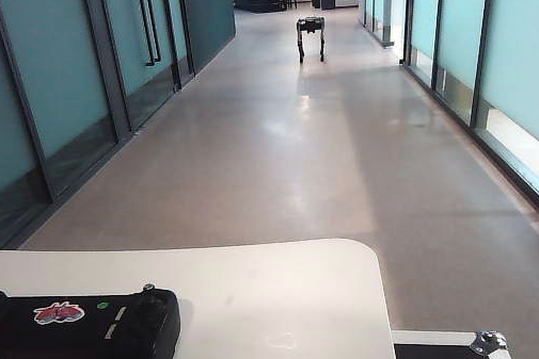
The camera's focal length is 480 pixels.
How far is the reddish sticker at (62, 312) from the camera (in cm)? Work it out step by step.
Actual size ≈ 4.3 cm
Edges: (36, 315), (84, 310)
Size in the image = √((84 − 36)² + (315 − 310)²) = 48 px
Depth = focal length × actual size / size in the image = 480 × 4.3 / 48 = 43.0 cm
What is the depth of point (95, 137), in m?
2.974
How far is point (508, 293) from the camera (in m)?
1.634
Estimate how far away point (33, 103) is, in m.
2.294
